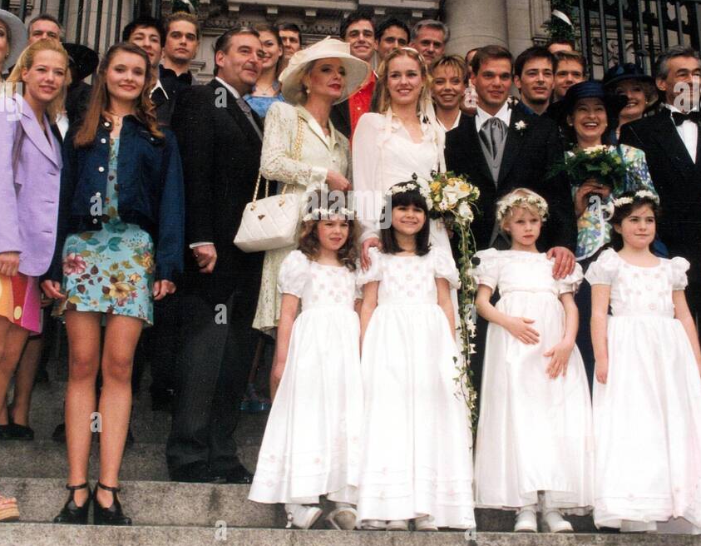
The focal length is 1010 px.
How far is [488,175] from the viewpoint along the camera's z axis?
5829 millimetres

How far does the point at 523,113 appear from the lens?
5.99 m

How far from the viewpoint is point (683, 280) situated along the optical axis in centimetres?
537

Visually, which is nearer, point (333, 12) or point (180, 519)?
point (180, 519)

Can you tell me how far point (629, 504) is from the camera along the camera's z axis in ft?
15.5

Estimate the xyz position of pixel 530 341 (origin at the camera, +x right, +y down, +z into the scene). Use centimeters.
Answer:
(91, 35, 512)

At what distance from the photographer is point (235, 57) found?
5933 mm

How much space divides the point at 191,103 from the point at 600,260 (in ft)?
7.99

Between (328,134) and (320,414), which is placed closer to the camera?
(320,414)

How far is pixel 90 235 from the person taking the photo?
5008mm

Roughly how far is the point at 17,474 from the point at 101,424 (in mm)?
870

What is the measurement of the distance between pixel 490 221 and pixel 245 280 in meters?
1.43

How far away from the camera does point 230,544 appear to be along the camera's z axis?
4207 millimetres

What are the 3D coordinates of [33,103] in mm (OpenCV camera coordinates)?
(-1598, -854, 5054)

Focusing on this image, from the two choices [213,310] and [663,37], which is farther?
[663,37]

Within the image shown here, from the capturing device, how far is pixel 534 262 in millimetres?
5383

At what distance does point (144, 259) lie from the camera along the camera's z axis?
16.4ft

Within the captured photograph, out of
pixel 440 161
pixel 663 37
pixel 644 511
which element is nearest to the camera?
pixel 644 511

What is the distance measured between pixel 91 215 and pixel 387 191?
60.9 inches

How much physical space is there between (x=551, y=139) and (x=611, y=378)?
59.9 inches

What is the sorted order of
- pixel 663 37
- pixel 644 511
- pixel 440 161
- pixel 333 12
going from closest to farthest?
pixel 644 511 → pixel 440 161 → pixel 663 37 → pixel 333 12

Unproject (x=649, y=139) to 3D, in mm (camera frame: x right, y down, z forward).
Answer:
(1903, -852, 6412)

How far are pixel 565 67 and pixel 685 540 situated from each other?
136 inches
